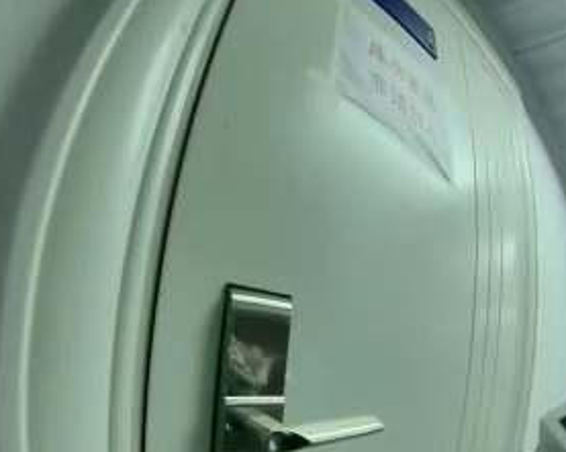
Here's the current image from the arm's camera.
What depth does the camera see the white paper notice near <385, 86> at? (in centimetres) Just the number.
50.0
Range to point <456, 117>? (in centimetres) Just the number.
64.8
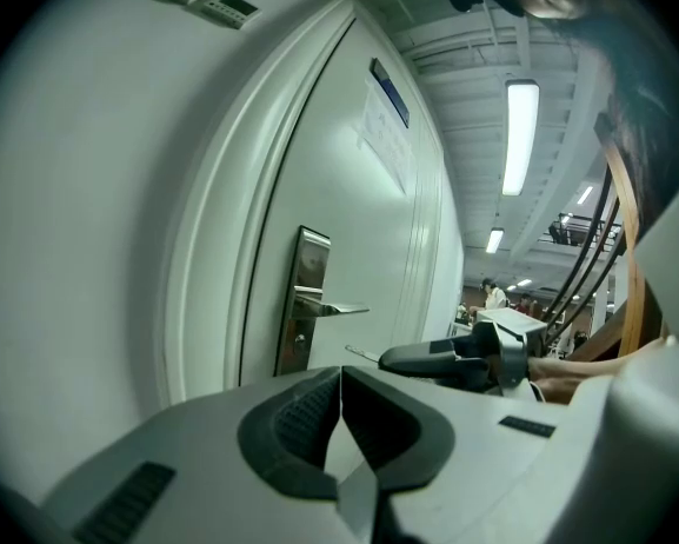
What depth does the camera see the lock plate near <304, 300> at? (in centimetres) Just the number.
29.3
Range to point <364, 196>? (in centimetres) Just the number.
41.2
